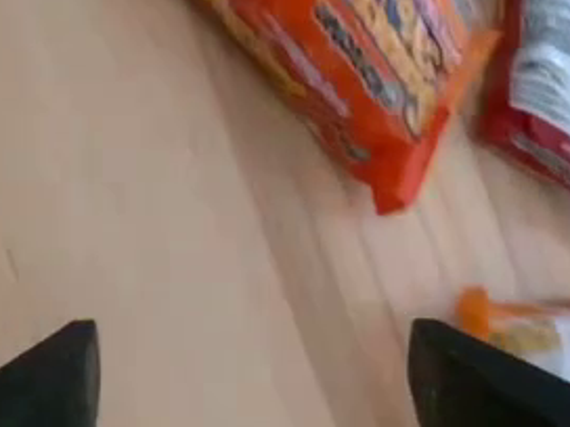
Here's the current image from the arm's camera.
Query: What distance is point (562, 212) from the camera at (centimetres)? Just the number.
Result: 39.7
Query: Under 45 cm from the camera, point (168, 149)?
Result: yep
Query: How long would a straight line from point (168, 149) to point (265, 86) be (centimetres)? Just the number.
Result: 5.5
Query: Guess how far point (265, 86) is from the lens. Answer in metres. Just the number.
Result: 0.271
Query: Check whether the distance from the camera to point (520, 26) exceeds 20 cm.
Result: yep
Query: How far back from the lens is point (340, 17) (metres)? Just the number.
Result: 0.247
